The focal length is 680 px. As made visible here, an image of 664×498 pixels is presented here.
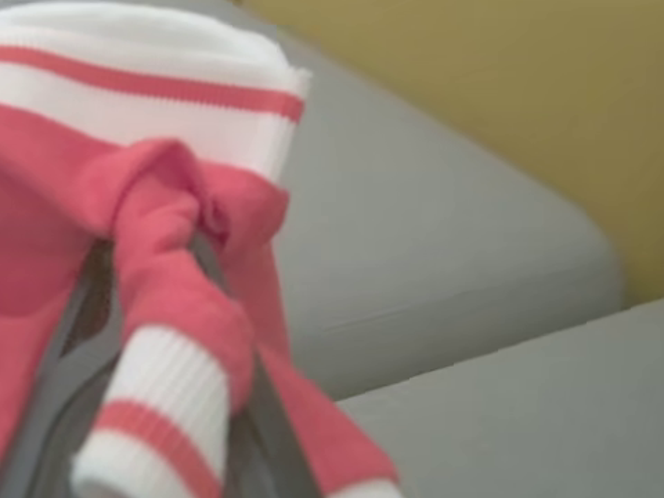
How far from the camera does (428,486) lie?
463mm

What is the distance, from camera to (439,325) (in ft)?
2.332

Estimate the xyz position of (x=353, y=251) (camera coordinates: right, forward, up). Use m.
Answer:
(0.019, 0.713, -0.002)

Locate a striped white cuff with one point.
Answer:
[144, 418]

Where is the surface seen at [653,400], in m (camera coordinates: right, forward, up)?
(0.226, 0.572, -0.108)

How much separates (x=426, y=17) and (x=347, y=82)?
0.153m

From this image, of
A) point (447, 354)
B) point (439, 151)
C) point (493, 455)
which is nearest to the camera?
point (493, 455)

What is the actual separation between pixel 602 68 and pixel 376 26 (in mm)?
427

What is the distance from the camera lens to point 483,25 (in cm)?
101.3

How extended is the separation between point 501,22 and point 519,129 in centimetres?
14.7

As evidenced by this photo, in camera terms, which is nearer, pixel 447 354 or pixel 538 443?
pixel 538 443

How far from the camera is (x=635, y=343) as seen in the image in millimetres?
642

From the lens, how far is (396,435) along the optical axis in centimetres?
50.3

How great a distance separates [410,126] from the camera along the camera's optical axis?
979 mm

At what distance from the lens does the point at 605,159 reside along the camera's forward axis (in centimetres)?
90.4

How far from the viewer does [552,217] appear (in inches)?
33.49

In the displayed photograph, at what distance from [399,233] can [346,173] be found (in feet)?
0.379

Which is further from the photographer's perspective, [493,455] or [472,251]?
[472,251]
